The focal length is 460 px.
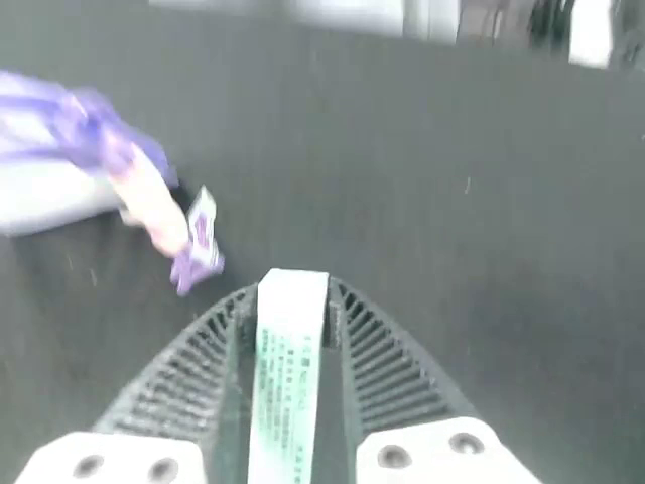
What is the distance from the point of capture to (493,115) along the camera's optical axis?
32.7 centimetres

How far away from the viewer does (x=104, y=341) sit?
28.7cm

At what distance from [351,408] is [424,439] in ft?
0.054

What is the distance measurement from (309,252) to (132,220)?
0.126 meters

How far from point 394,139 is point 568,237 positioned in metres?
0.130

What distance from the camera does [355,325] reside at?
0.375 ft

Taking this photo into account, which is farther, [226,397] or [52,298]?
[52,298]

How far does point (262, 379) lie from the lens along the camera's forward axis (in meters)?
0.121

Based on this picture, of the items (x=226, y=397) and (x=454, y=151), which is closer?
(x=226, y=397)

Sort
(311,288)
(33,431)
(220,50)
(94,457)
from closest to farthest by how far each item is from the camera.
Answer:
(94,457) < (311,288) < (33,431) < (220,50)

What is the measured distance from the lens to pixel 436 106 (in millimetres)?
334

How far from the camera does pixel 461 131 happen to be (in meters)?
0.324

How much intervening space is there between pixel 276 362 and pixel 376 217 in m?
0.197

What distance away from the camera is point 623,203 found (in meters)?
0.294

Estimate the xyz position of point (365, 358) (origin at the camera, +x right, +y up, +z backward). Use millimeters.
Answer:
(11, -27, -103)

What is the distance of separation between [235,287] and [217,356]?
0.194 metres

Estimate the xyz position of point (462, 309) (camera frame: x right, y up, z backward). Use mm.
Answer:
(88, -43, -277)

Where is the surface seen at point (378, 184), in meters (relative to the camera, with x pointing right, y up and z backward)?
(0.043, 0.037, -0.314)

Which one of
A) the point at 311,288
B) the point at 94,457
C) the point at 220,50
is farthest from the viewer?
the point at 220,50

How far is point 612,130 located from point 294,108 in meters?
0.222

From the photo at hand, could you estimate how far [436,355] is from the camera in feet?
0.882

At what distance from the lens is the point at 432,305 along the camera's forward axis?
280 mm
